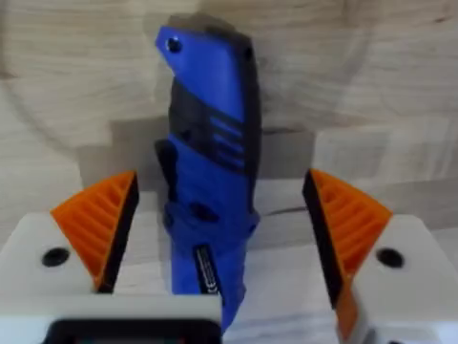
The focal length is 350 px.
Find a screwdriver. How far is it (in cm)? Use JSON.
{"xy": [211, 115], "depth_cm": 16.2}
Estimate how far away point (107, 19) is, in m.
0.170
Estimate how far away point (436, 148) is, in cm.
22.6
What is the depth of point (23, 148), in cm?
19.7
